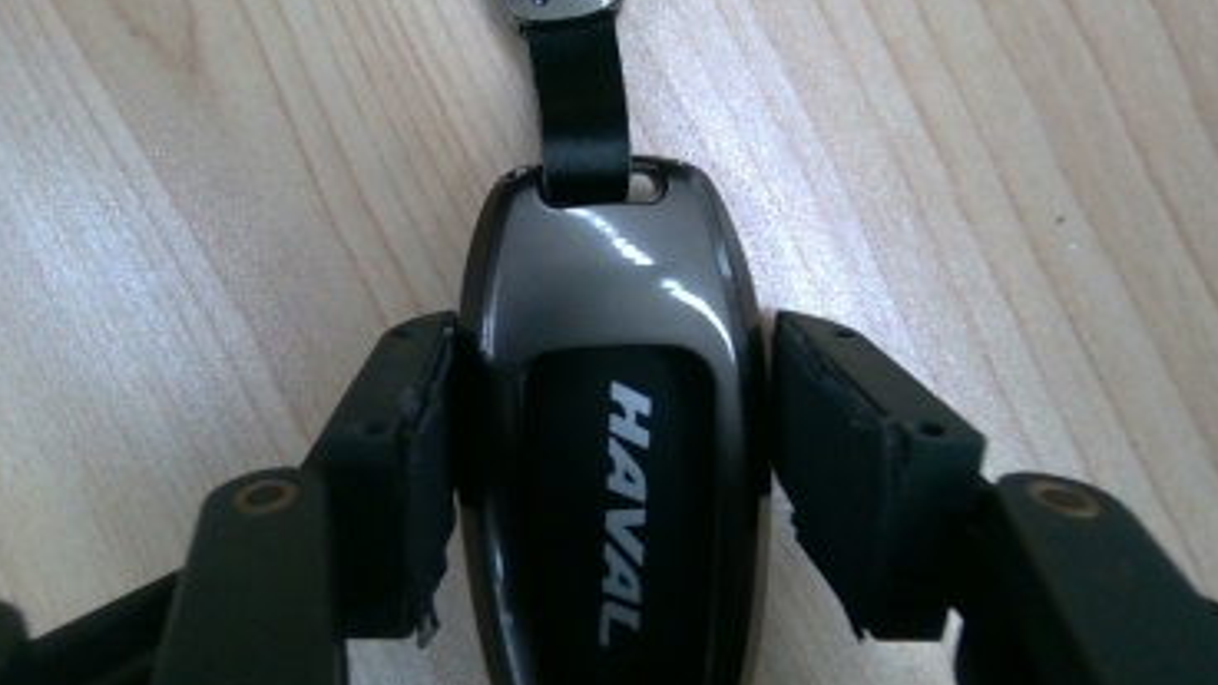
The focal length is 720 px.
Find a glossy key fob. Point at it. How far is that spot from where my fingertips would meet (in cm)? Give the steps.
Where the fingertips would meet: pixel (611, 369), depth: about 11.2 cm
Glossy key fob: pixel (617, 481), depth: about 8.3 cm
Ahead = object depth - fingertip depth = 8.3 - 11.2 = -2.9 cm
Right of the fingertips: about -0.2 cm
Down from the fingertips: about 1.1 cm
Total distance = sqrt(ahead^2 + right^2 + down^2) = sqrt((-2.9)^2 + (-0.2)^2 + 1.1^2) = 3.1 cm
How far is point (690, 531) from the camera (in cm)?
8.3
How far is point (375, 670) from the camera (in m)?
0.11
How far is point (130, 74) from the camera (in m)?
0.11
